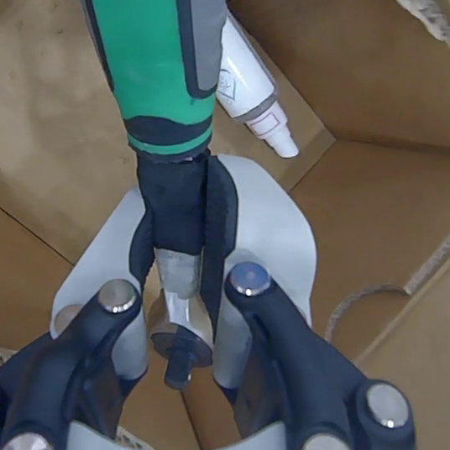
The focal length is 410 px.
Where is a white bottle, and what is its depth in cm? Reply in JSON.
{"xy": [246, 91], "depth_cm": 27.6}
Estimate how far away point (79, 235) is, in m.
0.304
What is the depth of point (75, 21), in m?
0.276
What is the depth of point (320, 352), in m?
0.074
